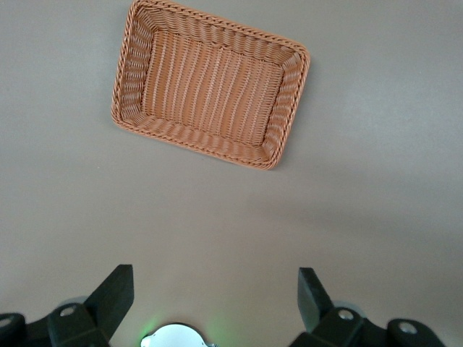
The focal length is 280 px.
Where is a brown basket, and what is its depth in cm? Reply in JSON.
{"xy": [207, 84], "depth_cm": 58.0}
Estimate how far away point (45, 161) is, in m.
0.627
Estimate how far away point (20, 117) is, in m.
0.607
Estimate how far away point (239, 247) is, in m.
0.660
